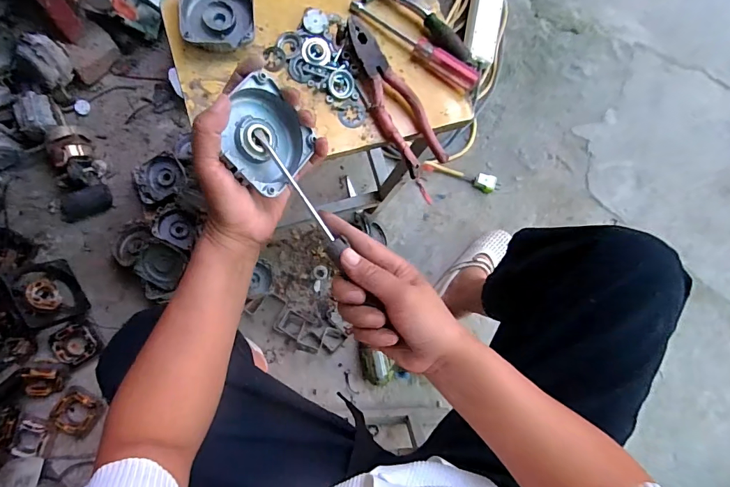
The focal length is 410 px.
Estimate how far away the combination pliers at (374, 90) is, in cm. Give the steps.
Edge pixels: (345, 29), (430, 199)
True span parallel to the image plane ≈ 22.3 cm
Apparent span = sqrt((430 - 345)^2 + (199 - 29)^2) = 190 px
Depth = focal length * true span / apparent span = 410 * 22.3 / 190 = 48.1 cm
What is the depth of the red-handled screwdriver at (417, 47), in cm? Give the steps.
Edge pixels: (349, 9), (478, 83)
True span parallel to the image plane ≈ 17.9 cm
Apparent span = sqrt((478 - 349)^2 + (83 - 9)^2) = 149 px
Depth = focal length * true span / apparent span = 410 * 17.9 / 149 = 49.3 cm
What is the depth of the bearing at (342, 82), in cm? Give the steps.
Edge pixels: (340, 69), (340, 100)
True span parallel to the image plane ≈ 3.7 cm
Apparent span = 100 - 69 = 31 px
Depth = focal length * true span / apparent span = 410 * 3.7 / 31 = 48.9 cm
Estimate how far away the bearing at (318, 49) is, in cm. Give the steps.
Edge pixels: (300, 51), (331, 51)
True span parallel to the image plane ≈ 3.6 cm
Apparent span = 331 - 300 = 31 px
Depth = focal length * true span / apparent span = 410 * 3.6 / 31 = 47.6 cm
